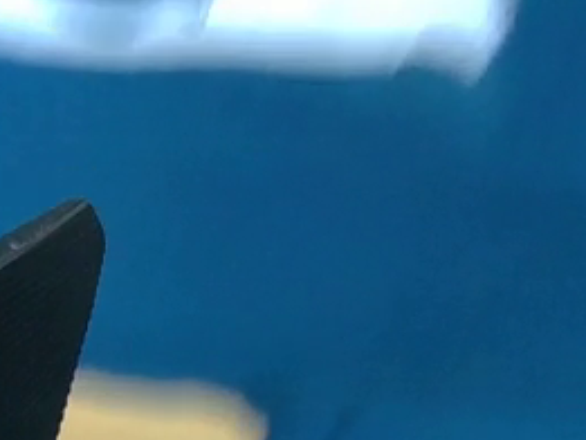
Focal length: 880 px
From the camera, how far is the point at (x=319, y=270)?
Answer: About 28.4 cm.
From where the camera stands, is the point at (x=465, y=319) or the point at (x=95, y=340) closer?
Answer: Going with the point at (x=465, y=319).
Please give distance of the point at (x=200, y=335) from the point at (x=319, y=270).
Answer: The distance is about 4.8 cm.
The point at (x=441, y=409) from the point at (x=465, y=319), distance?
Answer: That's roughly 3.0 cm.
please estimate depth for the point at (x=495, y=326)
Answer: It's roughly 27.0 cm from the lens.
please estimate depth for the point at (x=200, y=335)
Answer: I'd estimate 30.2 cm.
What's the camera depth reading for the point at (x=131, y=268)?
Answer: Looks like 30.4 cm.
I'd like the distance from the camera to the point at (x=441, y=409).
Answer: Depth: 28.1 cm.
